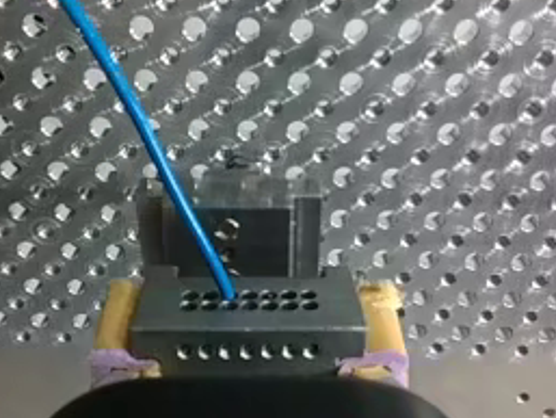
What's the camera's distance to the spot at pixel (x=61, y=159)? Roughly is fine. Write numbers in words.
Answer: twenty-seven centimetres
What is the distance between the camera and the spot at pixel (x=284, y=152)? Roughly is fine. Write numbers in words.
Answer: twenty-seven centimetres
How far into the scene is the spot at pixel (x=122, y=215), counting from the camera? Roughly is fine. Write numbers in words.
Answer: twenty-eight centimetres
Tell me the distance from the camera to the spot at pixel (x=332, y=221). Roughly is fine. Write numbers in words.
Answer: twenty-eight centimetres
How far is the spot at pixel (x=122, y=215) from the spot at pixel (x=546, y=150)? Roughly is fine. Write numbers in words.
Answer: eighteen centimetres
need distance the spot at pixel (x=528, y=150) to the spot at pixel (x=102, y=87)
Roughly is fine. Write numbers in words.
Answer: seventeen centimetres
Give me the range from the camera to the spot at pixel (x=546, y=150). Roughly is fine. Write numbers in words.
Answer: twenty-seven centimetres
